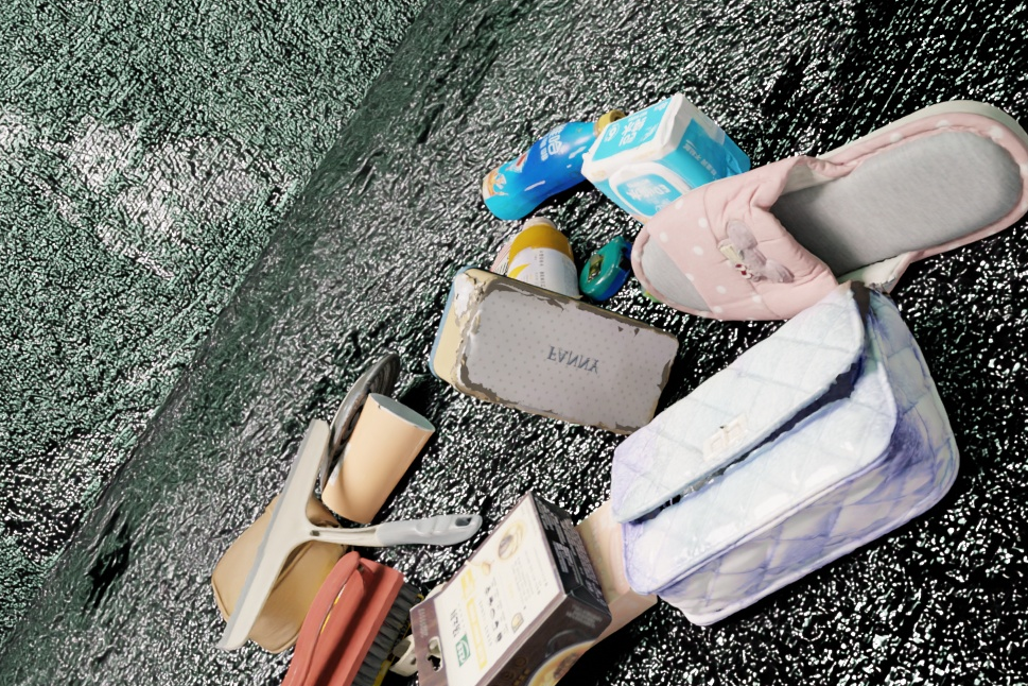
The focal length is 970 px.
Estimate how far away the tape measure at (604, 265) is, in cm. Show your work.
Edge pixels: (623, 237), (585, 295)
Real size ≈ 6.4 cm
Apparent size = √((623 - 585)² + (295 - 237)²) = 69 px
Distance from the camera = focal length × real size / apparent size = 970 × 6.4 / 69 = 90.0 cm
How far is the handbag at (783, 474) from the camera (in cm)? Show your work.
Edge pixels: (622, 557), (934, 384)
Real size ≈ 20.0 cm
Apparent size = √((934 - 622)² + (557 - 384)²) = 357 px
Distance from the camera = focal length × real size / apparent size = 970 × 20.0 / 357 = 54.3 cm
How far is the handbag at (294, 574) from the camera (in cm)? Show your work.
Edge pixels: (324, 506), (248, 640)
Real size ≈ 16.1 cm
Apparent size = √((324 - 248)² + (640 - 506)²) = 154 px
Distance from the camera = focal length × real size / apparent size = 970 × 16.1 / 154 = 101.4 cm
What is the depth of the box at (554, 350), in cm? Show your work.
Edge pixels: (440, 322), (662, 391)
Real size ≈ 16.7 cm
Apparent size = √((662 - 440)² + (391 - 322)²) = 232 px
Distance from the camera = focal length × real size / apparent size = 970 × 16.7 / 232 = 69.8 cm
